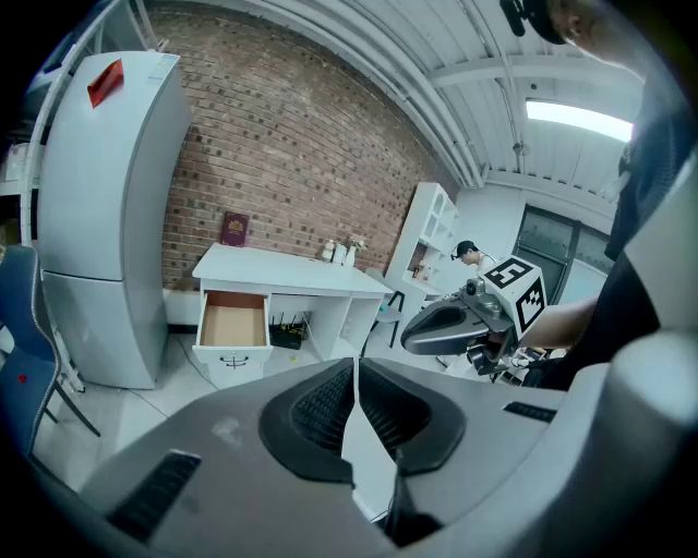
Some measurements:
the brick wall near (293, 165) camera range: 40 inches
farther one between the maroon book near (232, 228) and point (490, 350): the maroon book near (232, 228)
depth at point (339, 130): 42 inches
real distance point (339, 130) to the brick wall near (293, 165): 20 inches
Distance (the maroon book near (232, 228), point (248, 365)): 34 inches
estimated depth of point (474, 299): 8 inches
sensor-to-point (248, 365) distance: 31 inches
